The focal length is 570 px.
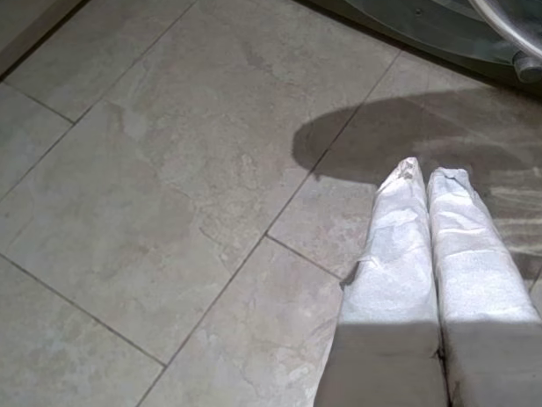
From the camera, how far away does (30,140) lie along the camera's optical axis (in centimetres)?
89.9

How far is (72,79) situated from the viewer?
937mm

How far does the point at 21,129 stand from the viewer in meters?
0.91

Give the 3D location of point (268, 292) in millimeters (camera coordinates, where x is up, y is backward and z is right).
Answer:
(-114, -744, 0)

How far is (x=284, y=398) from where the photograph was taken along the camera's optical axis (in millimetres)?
684

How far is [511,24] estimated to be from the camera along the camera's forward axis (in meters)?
0.29

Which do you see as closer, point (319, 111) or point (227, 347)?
point (227, 347)

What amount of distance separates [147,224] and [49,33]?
0.38 meters

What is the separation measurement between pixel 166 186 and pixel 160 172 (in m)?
0.02

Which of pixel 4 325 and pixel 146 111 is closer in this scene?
pixel 4 325

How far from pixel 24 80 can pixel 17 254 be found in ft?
0.94

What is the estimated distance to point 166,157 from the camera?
2.803ft

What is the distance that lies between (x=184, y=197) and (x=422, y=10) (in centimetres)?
47.2

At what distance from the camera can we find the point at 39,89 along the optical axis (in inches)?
36.93

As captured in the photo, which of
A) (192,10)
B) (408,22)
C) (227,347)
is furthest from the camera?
(192,10)

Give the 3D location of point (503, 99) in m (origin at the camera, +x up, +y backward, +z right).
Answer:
(0.157, -0.822, 0.349)

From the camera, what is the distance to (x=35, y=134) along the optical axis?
90.1cm

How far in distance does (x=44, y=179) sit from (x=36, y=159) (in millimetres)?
37

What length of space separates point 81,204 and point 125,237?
83 millimetres

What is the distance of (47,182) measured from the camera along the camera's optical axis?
2.830 ft

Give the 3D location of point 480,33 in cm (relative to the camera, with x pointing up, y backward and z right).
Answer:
(13.8, -44.9, 16.9)

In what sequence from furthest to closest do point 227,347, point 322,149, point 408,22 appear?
point 322,149
point 227,347
point 408,22
